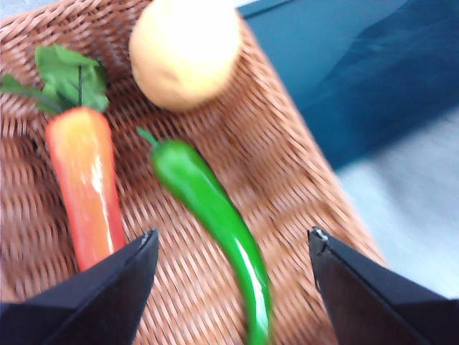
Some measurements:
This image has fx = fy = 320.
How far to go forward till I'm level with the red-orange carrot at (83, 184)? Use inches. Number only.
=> 2.8
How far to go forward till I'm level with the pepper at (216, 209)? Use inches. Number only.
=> 3.0
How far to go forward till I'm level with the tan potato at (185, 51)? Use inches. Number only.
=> 3.4
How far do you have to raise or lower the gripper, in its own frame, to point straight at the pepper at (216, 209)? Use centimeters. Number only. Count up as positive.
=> -2.5
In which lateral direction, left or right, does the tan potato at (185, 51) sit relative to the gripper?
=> left
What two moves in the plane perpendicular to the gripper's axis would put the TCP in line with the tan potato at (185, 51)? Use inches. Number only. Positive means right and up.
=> (-1.1, 2.8)
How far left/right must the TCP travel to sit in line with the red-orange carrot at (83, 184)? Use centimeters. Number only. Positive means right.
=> -9.3
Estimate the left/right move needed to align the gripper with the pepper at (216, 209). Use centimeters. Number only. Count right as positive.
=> -1.2
